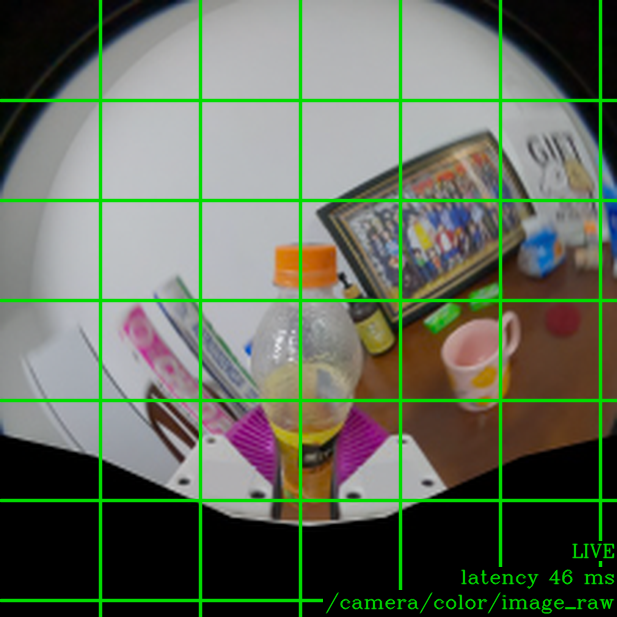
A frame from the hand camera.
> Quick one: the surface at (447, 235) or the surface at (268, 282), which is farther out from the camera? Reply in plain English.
The surface at (268, 282) is further.
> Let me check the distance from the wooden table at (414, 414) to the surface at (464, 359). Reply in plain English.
About 11.9 cm apart.
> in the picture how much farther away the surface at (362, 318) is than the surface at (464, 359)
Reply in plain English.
Roughly 19.4 cm farther from the camera.
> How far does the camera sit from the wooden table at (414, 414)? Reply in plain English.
I'd say 33.5 cm.
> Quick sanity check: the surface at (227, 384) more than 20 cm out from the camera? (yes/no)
yes
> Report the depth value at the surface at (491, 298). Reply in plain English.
It's 40.5 cm away.
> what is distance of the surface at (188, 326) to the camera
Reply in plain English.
40.9 cm from the camera.
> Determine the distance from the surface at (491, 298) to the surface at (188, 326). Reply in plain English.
Roughly 61.8 cm in a straight line.
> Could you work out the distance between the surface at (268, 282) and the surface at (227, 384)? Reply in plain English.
Around 34.3 cm, point to point.
